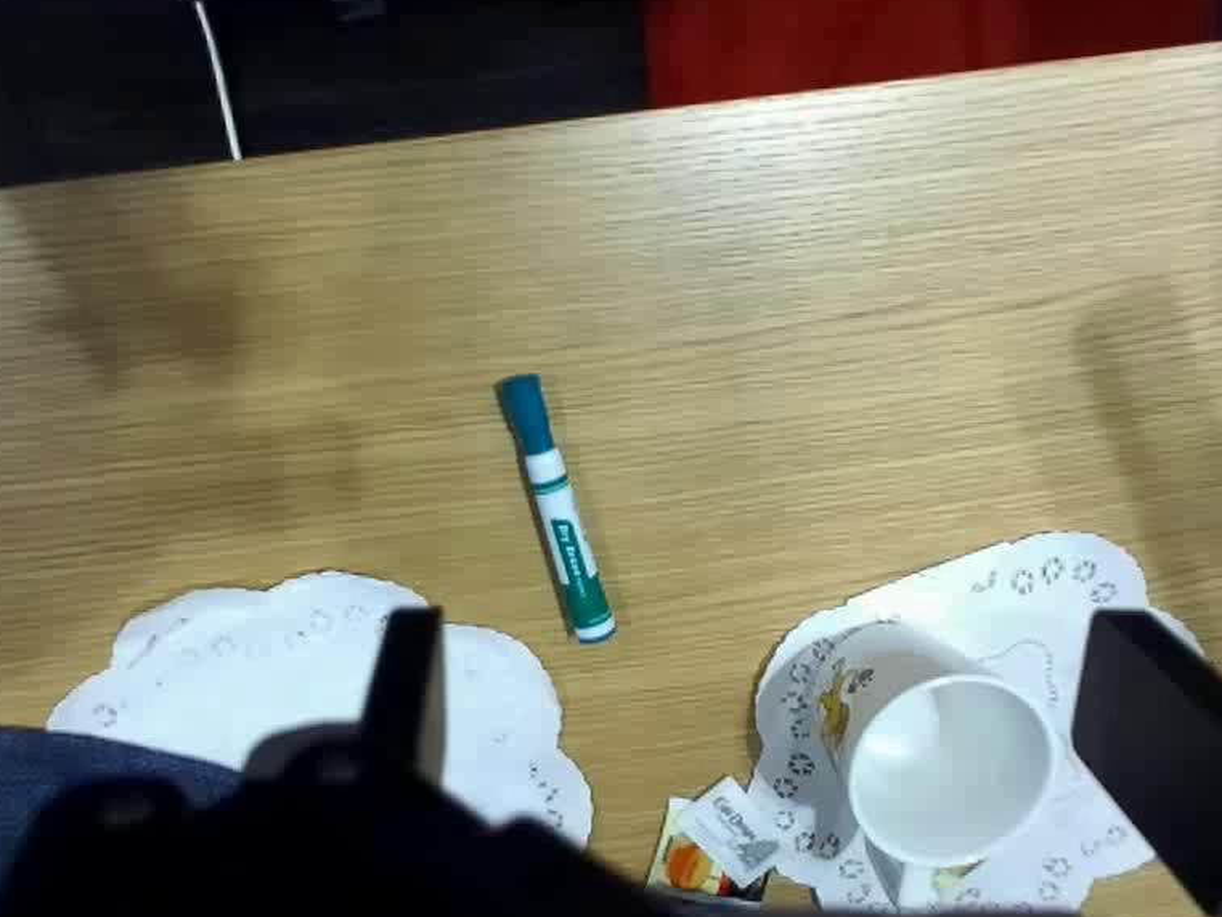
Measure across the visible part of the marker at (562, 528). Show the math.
True span ~ 13.3 cm
Endpoints: (515, 376), (597, 641)
Apparent span = sqrt((597 - 515)**2 + (641 - 376)**2) = 277 px
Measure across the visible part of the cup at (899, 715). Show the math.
True span ~ 11.7 cm
Endpoints: (841, 638), (999, 848)
Apparent span = sqrt((999 - 841)**2 + (848 - 638)**2) = 263 px
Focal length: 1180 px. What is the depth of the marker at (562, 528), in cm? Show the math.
Distance = focal length * true span / apparent span = 1180 * 13.3 / 277 = 56.7 cm
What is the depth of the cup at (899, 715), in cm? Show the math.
Distance = focal length * true span / apparent span = 1180 * 11.7 / 263 = 52.5 cm
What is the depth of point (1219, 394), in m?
0.57
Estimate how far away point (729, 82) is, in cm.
122.9
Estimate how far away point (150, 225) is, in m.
0.50
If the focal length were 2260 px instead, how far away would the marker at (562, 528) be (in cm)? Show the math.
Distance = focal length * true span / apparent span = 2260 * 13.3 / 277 = 108.5 cm
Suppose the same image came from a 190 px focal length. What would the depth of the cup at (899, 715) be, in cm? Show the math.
Distance = focal length * true span / apparent span = 190 * 11.7 / 263 = 8.5 cm
